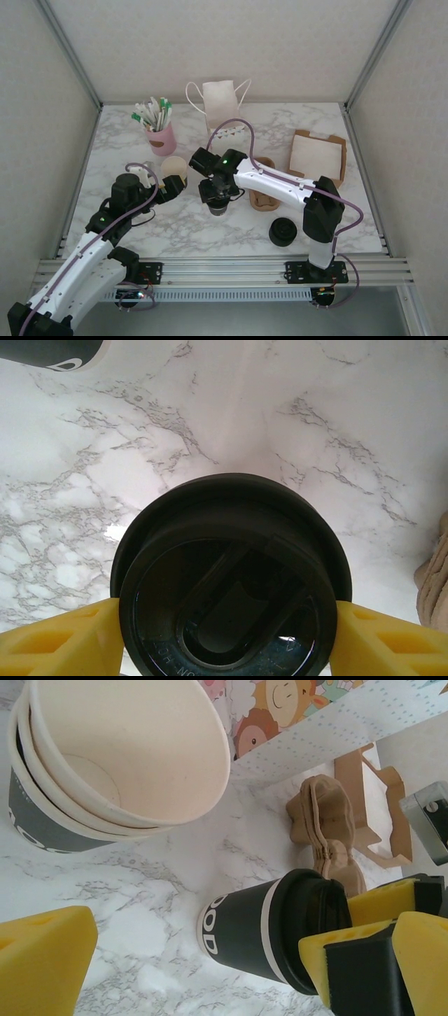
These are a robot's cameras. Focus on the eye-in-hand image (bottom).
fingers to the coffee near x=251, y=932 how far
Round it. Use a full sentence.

The gap from the gripper tips to the coffee near x=251, y=932 is around 5 inches.

